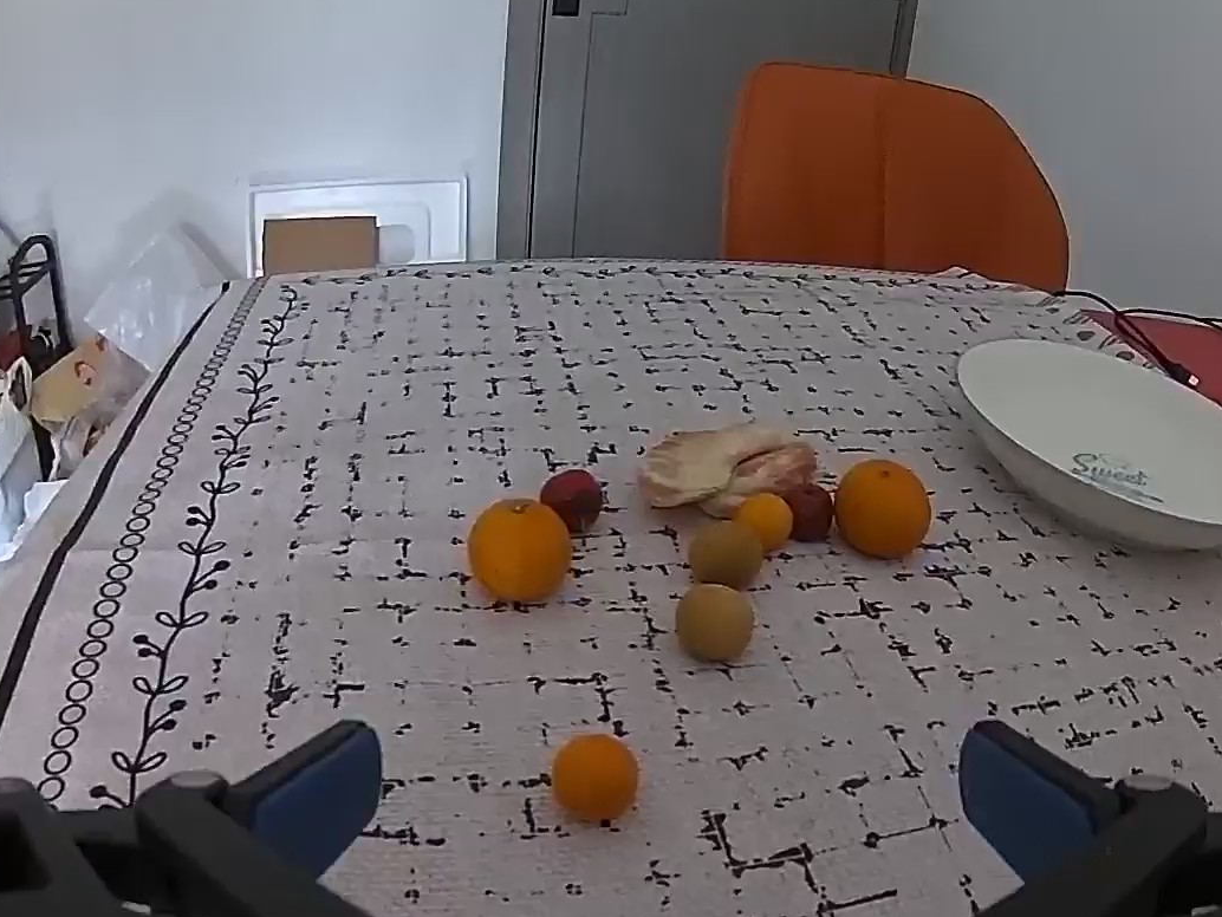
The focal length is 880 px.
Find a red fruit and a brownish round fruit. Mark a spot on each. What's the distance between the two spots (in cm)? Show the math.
Red fruit: pixel (576, 495), depth ≈ 35.3 cm
Brownish round fruit: pixel (714, 618), depth ≈ 29.9 cm
Difference in the image plane ≈ 6.9 cm
Depth difference = 35.3 - 29.9 = 5.4 cm
Straight-line distance = √(difference in the image plane² + depth difference²) = √(6.9² + 5.4²) = 8.8 cm
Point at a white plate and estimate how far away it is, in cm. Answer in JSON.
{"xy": [1113, 442], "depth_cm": 48.1}
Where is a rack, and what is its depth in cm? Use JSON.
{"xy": [37, 266], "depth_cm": 144.8}
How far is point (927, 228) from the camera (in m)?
1.00
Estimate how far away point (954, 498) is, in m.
0.42
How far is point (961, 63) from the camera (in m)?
1.58
